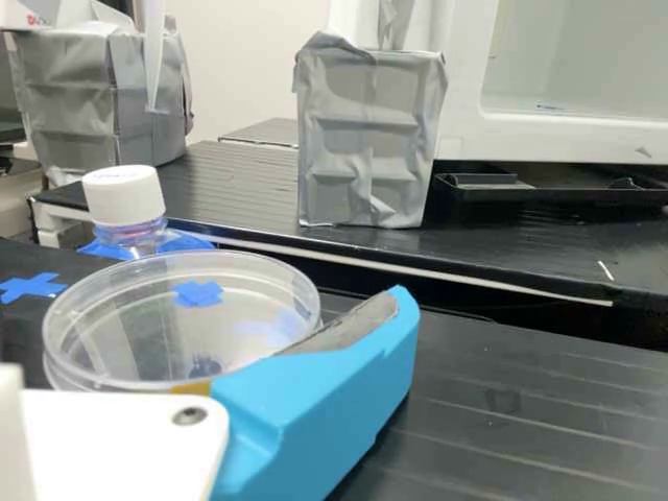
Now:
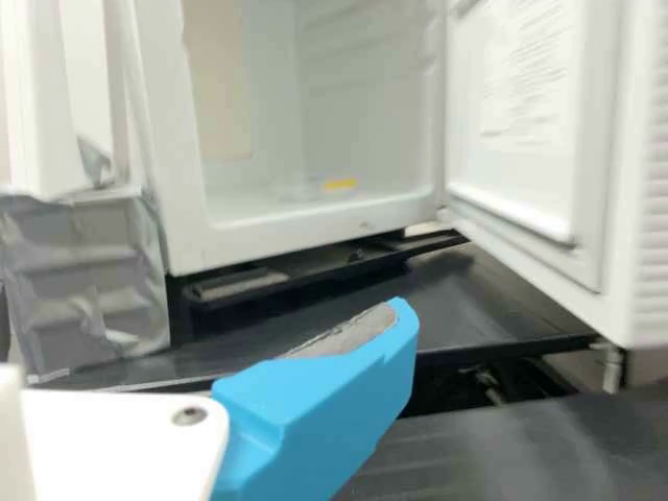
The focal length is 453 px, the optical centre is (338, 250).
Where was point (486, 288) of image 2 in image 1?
out of view
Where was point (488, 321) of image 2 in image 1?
out of view
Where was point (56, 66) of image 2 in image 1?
out of view
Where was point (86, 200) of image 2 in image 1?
[389, 57]
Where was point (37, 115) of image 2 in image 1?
out of view
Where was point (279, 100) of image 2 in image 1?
out of view
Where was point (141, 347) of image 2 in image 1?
[395, 219]
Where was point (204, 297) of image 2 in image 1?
[459, 187]
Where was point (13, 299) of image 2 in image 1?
[305, 143]
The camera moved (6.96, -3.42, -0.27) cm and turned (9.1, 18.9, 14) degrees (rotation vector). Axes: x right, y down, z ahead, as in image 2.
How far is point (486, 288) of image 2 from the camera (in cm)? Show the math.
In image 1: out of view, so can't triangulate
Depth ≈ 40.3 cm
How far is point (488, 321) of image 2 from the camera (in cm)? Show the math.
In image 1: out of view, so can't triangulate
Depth ≈ 33.5 cm
